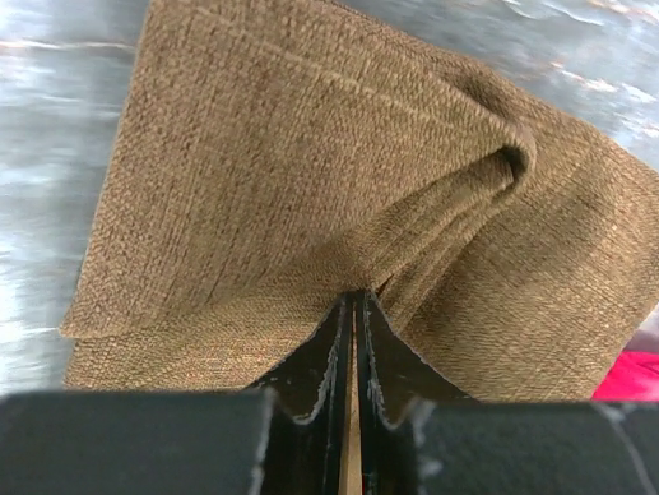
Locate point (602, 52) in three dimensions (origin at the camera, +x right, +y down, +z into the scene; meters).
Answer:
(0.079, -0.056, 0.138)

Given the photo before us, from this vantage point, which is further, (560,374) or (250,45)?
(560,374)

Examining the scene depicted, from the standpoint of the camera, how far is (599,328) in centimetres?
12.7

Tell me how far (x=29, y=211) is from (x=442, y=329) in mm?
108

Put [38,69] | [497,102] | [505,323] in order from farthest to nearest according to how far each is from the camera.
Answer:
[505,323]
[497,102]
[38,69]

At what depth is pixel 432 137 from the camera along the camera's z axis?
4.39 inches

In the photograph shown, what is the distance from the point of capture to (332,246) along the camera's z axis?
0.416 feet

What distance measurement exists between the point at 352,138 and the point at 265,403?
0.257ft

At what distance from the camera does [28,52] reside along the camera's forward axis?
0.090 m

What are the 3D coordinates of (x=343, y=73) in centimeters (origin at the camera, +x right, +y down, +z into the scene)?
(0.3, -3.4, 9.8)

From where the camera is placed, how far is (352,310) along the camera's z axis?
5.27 inches

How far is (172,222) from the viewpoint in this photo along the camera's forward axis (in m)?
0.110

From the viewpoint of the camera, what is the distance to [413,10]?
11.0 cm

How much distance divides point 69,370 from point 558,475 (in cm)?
12.9

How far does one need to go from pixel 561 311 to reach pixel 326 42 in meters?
0.090

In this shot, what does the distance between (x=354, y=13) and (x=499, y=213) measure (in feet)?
0.216

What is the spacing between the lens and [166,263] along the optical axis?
11.5cm

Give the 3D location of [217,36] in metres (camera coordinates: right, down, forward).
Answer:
(-0.020, -0.038, 0.090)

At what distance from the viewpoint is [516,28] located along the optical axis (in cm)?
12.3

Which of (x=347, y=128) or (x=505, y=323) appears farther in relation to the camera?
(x=505, y=323)

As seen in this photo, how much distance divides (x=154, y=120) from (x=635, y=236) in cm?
11.8

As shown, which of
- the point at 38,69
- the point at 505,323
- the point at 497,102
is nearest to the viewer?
the point at 38,69
